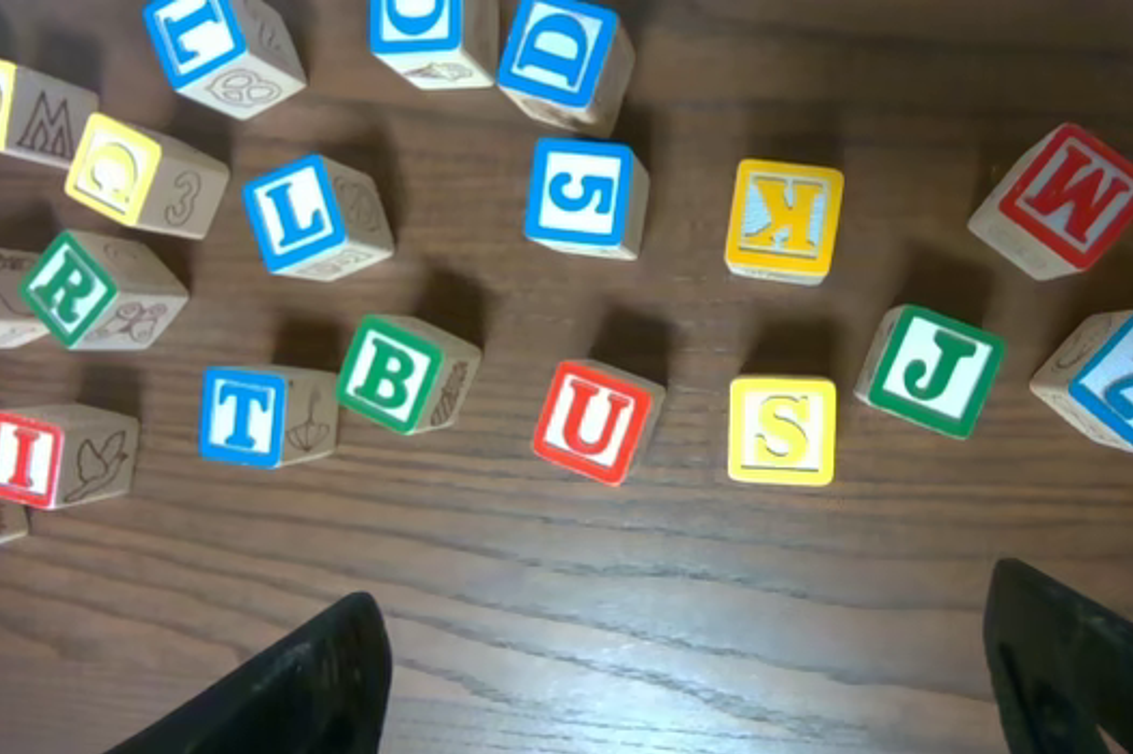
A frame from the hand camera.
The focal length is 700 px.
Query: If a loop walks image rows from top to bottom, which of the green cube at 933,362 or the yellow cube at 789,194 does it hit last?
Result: the green cube
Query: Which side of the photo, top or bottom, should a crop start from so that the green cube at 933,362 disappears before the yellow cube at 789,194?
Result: bottom
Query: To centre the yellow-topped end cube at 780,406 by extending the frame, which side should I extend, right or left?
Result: right
